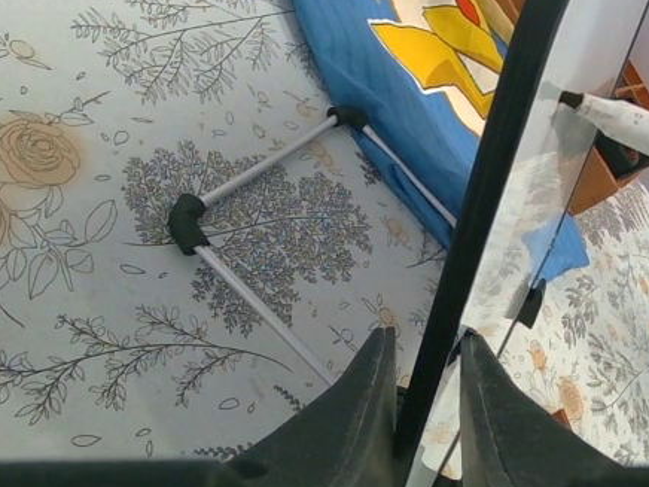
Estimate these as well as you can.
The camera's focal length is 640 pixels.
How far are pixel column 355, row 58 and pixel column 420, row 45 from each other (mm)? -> 110
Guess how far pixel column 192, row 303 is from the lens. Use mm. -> 254
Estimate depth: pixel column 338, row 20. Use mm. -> 398
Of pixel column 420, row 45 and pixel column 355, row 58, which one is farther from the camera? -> pixel column 420, row 45
